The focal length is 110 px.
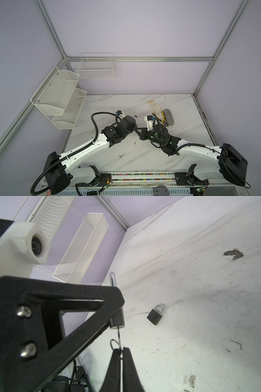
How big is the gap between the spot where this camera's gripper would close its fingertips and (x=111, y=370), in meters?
0.027

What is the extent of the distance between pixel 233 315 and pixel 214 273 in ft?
0.296

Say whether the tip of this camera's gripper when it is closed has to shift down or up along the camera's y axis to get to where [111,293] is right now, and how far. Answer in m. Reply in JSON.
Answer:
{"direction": "up", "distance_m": 0.048}

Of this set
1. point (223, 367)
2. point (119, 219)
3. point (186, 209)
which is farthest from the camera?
point (119, 219)

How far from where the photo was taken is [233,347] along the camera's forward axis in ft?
0.631

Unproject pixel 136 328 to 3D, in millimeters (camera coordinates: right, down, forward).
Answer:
(15, 96, 331)

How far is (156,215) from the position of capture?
20.05 inches

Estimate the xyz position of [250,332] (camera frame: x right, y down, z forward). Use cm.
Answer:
(18.1, 5.5, 18.8)

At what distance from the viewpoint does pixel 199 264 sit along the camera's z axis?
28.4 centimetres

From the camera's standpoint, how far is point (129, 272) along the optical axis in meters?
0.473

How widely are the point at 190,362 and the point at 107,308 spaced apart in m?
0.218

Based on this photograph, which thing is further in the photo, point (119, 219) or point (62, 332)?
point (119, 219)

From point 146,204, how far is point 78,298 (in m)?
0.639

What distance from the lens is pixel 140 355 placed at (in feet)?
0.947

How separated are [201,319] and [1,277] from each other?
286 millimetres

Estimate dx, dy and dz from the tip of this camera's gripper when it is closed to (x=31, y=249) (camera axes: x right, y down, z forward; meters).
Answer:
(-0.085, -0.088, 0.001)

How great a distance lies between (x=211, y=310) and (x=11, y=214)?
0.700 meters

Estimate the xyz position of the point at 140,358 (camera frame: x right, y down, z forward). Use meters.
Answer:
(0.023, 0.151, 0.286)

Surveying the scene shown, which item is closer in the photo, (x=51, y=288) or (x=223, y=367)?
(x=51, y=288)

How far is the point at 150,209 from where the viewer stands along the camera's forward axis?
22.09 inches

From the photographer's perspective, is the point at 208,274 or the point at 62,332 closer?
the point at 62,332

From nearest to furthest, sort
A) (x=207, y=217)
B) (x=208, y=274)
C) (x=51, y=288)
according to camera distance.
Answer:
(x=51, y=288), (x=208, y=274), (x=207, y=217)

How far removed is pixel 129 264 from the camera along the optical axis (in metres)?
0.503

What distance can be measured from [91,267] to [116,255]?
0.157 meters

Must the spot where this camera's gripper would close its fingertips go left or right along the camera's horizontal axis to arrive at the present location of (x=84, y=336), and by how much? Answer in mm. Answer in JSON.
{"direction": "left", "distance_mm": 19}

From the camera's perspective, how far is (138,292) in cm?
38.8

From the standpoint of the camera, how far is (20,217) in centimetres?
38.5
